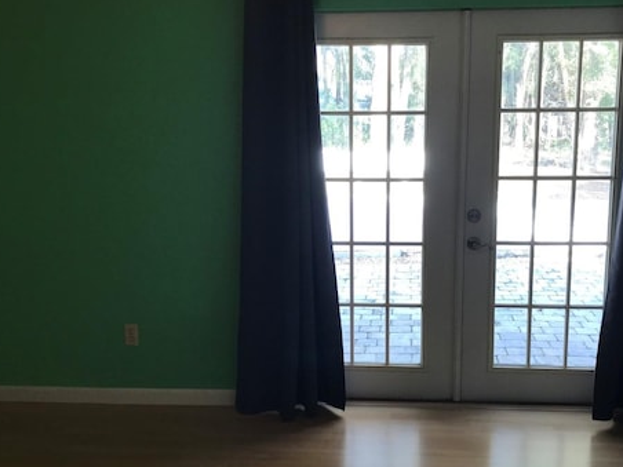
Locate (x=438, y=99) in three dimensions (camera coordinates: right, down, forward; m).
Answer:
(0.61, -0.63, 3.04)

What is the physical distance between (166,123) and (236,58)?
0.46 metres

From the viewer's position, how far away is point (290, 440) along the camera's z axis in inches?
114

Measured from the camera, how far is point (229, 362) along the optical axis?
3.29 metres

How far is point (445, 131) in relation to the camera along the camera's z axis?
305cm

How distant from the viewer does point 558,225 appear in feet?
9.96

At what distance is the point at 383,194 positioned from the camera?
124 inches

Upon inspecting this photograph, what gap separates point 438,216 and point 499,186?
1.07 ft

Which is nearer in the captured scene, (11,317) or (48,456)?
(48,456)

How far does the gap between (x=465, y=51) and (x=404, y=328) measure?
1.38 meters

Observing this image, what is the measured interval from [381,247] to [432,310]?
1.35 feet

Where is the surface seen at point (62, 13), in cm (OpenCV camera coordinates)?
(-117, -104, 315)

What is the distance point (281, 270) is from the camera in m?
3.02

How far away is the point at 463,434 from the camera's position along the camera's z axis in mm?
2870

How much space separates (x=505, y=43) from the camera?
297 cm

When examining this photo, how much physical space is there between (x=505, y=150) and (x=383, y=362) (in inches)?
48.3

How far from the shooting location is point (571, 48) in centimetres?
293

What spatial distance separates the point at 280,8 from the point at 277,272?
120 centimetres

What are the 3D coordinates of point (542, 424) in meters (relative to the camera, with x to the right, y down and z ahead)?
(1.10, 0.91, 2.95)
